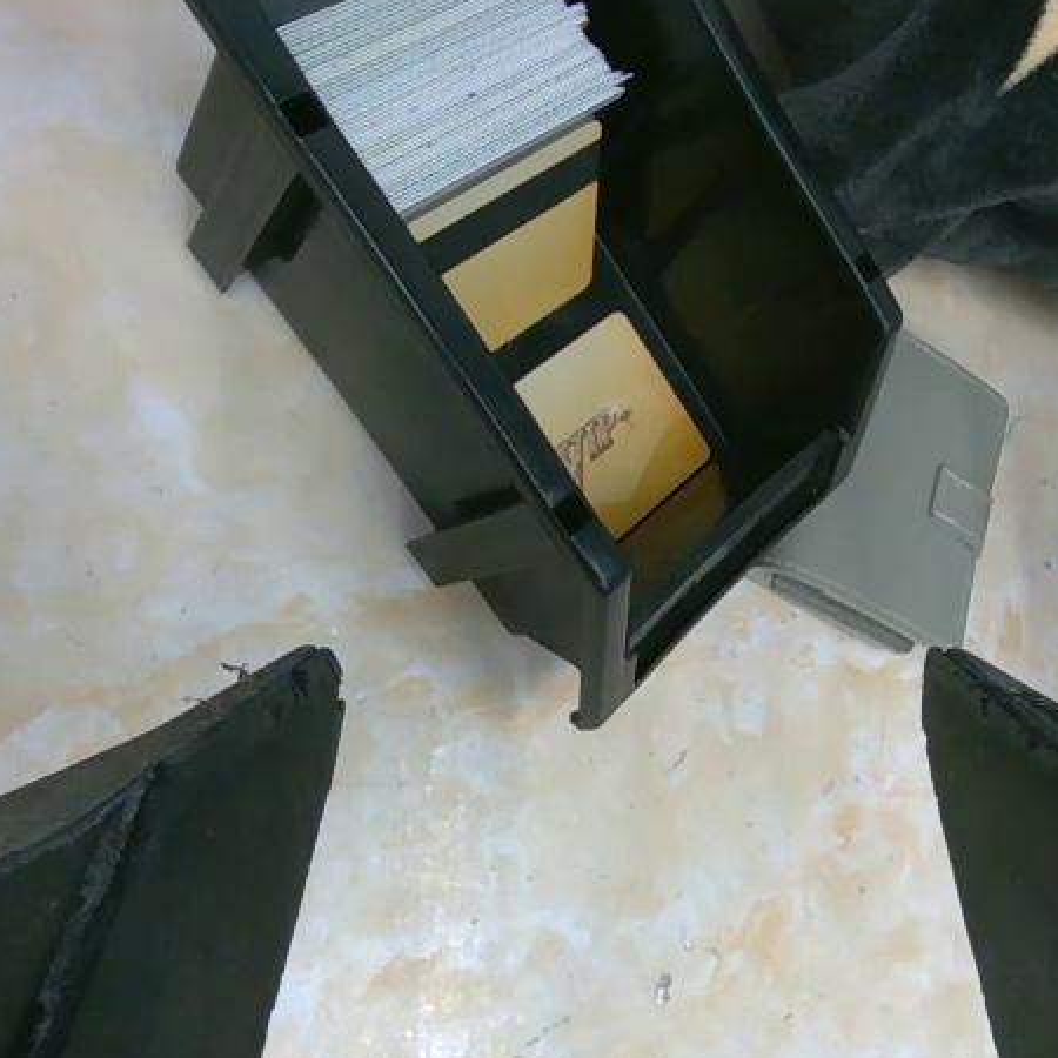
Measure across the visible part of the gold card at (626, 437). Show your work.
Actual size: about 5.4 cm
Endpoints: (567, 346), (665, 498)
Size in the image = sqrt((665 - 567)^2 + (498 - 346)^2) = 181 px
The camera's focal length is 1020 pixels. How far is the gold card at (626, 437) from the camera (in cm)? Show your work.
Distance = focal length * actual size / size in the image = 1020 * 5.4 / 181 = 30.4 cm
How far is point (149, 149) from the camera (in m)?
0.243
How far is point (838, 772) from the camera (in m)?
0.337
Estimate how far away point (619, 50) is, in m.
0.259
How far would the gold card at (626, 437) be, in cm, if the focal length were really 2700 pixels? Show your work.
Distance = focal length * actual size / size in the image = 2700 * 5.4 / 181 = 80.6 cm
